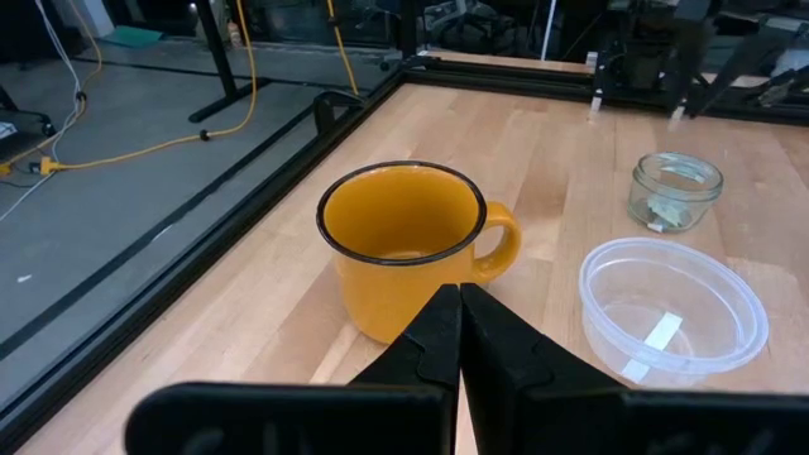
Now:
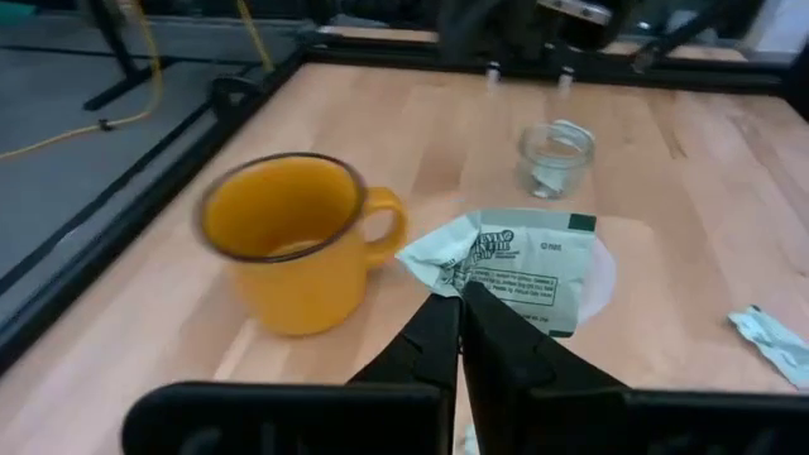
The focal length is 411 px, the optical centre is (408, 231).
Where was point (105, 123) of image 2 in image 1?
[205, 133]
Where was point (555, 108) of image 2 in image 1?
[666, 140]
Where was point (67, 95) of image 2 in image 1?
[176, 108]
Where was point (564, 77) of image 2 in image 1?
[677, 109]
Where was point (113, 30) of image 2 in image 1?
[223, 54]
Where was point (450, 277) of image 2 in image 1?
moved
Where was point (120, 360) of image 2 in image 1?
[225, 349]
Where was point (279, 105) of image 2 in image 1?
[379, 121]
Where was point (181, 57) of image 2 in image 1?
[275, 79]
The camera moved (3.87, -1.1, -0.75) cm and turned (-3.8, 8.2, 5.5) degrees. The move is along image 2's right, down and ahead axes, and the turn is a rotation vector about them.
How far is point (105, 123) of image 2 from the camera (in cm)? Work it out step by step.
In image 1: (205, 133)
Lens distortion: small
With the camera's turn undone = (205, 133) rotated by (3.8, -8.2, -5.5) degrees = (110, 119)
Shift in x = 110 − 105 = 5 px, too small to triangulate
Depth ≈ 218.8 cm
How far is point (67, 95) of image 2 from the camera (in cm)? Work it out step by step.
In image 1: (176, 108)
Lens distortion: small
With the camera's turn undone = (176, 108) rotated by (3.8, -8.2, -5.5) degrees = (70, 92)
Shift in x = 70 − 67 = 3 px, too small to triangulate
Depth ≈ 245.8 cm
